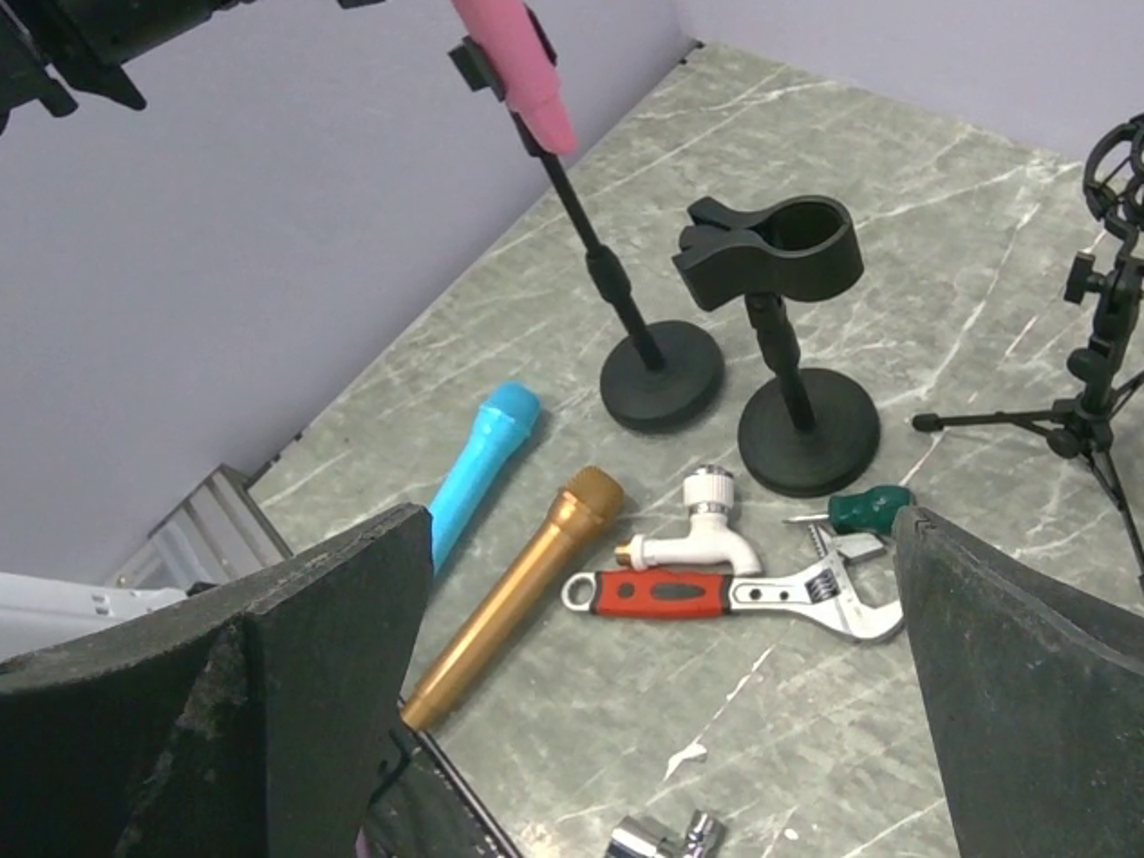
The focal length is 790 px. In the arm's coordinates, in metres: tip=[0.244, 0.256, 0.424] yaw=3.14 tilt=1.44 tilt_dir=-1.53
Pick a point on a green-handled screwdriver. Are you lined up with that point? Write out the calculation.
Green-handled screwdriver: at (862, 513)
Spot straight below the gripper: (877, 790)
Gap right in the image ~ 0.014 m
Gap up in the image ~ 0.172 m
Image right, in the arm's axes = (cos(yaw), sin(yaw)) = (cos(3.14), sin(3.14)) = (-1.000, 0.002)
Image up, in the arm's axes = (-sin(yaw), cos(yaw)) = (-0.002, -1.000)
Move = gap right * image right + gap up * image up = 0.014 * (-1.000, 0.002) + 0.172 * (-0.002, -1.000) = (-0.014, -0.172) m
Target = tip + move = (0.244, 0.256) + (-0.014, -0.172) = (0.230, 0.084) m
Length of the move = sqrt((-0.014)**2 + (-0.172)**2) = 0.173 m
Lined up (within 0.02 m)? 0.173 >= 0.02, so no
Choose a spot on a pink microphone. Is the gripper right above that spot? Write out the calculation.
Pink microphone: at (528, 67)
Spot straight below the gripper: (877, 790)
Gap right in the image ~ -0.104 m
Gap up in the image ~ 0.300 m
Image right, in the arm's axes = (cos(yaw), sin(yaw)) = (cos(3.14), sin(3.14)) = (-1.000, 0.002)
Image up, in the arm's axes = (-sin(yaw), cos(yaw)) = (-0.002, -1.000)
Move = gap right * image right + gap up * image up = -0.104 * (-1.000, 0.002) + 0.300 * (-0.002, -1.000) = (0.103, -0.300) m
Target = tip + move = (0.244, 0.256) + (0.103, -0.300) = (0.347, -0.044) m
Length of the move = sqrt(0.103**2 + (-0.300)**2) = 0.317 m
Lined up (within 0.02 m)? 0.317 >= 0.02, so no
